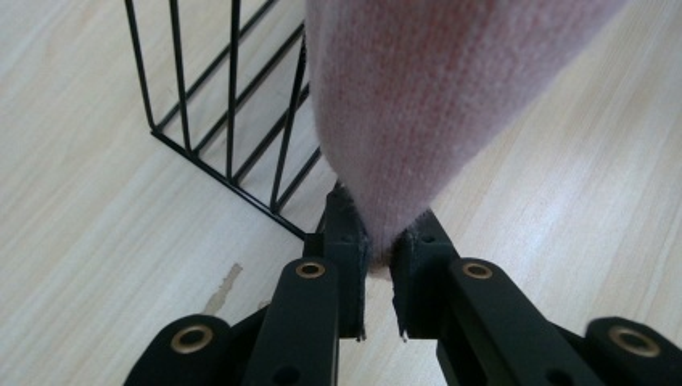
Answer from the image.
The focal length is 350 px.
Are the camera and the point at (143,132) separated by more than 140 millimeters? Yes.
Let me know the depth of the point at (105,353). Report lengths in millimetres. 195 millimeters.
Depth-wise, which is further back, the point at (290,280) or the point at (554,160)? The point at (554,160).
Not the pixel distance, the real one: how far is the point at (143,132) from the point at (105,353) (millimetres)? 134 millimeters.
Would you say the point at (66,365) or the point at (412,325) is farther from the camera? The point at (66,365).
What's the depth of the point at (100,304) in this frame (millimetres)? 201 millimeters.
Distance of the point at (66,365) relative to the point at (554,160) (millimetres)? 315 millimeters.
